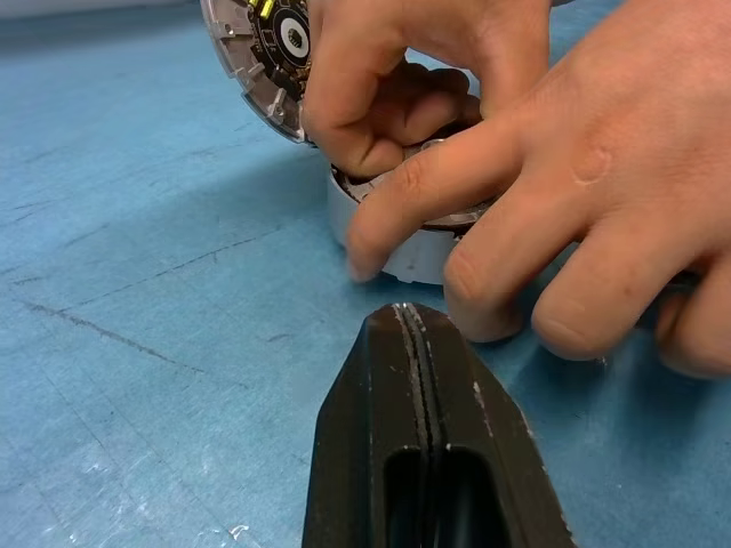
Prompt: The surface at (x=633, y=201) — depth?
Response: 4.0 inches.

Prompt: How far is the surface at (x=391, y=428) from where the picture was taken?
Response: 2.4 inches.

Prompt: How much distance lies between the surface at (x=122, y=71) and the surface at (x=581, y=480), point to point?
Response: 16.7 inches.

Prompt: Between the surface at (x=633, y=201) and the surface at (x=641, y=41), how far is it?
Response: 1.5 inches.

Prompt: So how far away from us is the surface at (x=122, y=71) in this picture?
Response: 14.5 inches.

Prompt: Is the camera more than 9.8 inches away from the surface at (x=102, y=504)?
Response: No.

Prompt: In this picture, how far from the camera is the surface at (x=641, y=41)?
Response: 4.0 inches.

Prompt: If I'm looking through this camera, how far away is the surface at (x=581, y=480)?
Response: 5.0 inches.

